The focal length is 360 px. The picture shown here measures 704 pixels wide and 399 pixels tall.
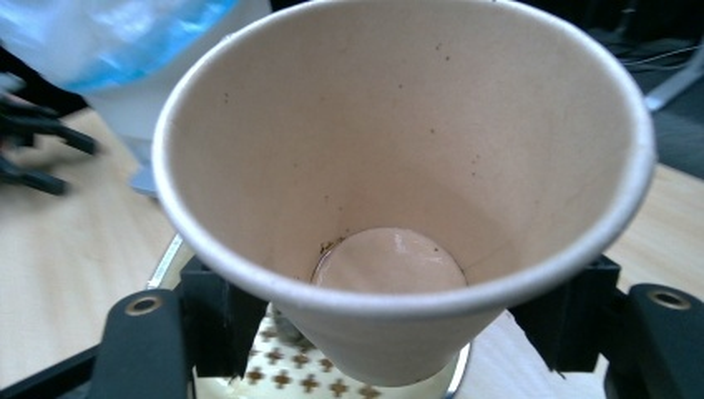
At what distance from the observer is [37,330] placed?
304 millimetres

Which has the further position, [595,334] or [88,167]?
[88,167]

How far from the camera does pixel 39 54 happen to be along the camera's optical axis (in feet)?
0.893

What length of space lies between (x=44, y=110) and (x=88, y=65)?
244 millimetres

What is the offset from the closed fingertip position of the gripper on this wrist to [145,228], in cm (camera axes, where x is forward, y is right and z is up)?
(25.7, -22.1, -2.4)

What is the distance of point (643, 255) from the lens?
0.284 m

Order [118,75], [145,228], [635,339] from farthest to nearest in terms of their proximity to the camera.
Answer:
[145,228] → [118,75] → [635,339]

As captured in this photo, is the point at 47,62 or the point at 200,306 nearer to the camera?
the point at 200,306

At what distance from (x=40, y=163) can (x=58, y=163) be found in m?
0.029

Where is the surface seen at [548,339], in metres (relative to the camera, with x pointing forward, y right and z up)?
(0.074, 0.041, -0.029)

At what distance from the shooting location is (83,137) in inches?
18.02

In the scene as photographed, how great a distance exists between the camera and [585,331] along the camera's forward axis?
0.230ft

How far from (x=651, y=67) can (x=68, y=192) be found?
81.52 inches

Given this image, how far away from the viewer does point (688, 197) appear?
316 mm

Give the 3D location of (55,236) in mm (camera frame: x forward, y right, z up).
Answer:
(378, -312, -40)

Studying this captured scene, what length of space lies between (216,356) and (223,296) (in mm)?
13

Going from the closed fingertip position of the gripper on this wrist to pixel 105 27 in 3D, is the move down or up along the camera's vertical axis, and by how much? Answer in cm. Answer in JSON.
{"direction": "up", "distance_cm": 12.5}

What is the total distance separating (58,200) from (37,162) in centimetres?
11.0

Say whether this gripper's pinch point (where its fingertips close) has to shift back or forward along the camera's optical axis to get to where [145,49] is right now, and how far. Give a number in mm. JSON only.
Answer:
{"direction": "forward", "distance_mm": 142}

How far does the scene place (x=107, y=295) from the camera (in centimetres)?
32.0

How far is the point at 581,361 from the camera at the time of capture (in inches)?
2.84

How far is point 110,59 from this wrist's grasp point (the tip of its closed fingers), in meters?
0.270

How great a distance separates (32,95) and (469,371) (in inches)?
61.28

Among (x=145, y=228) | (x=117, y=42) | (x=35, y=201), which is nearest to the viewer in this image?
(x=117, y=42)

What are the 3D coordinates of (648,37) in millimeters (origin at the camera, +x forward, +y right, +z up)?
(1676, 1388, 756)

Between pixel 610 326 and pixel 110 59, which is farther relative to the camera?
pixel 110 59

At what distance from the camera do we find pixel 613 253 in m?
0.288
